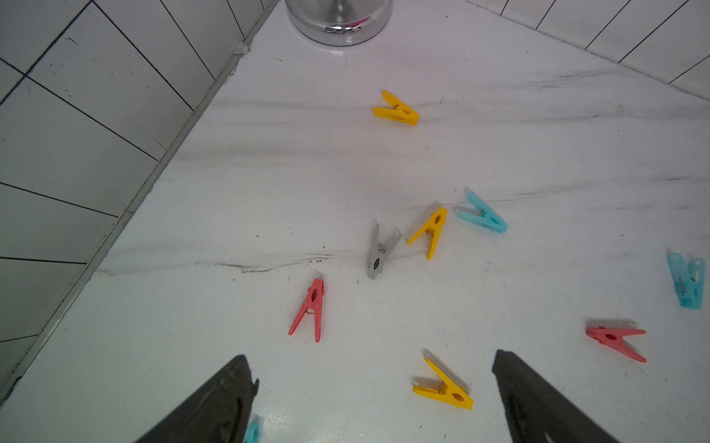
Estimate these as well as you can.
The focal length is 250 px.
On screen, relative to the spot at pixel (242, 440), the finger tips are higher.
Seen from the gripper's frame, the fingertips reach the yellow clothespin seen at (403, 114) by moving 1.8 inches right, 2.4 inches up and 10.2 inches forward.
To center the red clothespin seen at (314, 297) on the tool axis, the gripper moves 2.0 inches left and 3.5 inches down.
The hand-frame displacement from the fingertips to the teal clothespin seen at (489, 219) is 5.4 inches right, 1.3 inches down and 7.2 inches forward.
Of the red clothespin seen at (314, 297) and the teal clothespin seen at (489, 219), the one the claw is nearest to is the red clothespin.
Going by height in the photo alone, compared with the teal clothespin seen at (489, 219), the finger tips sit lower.
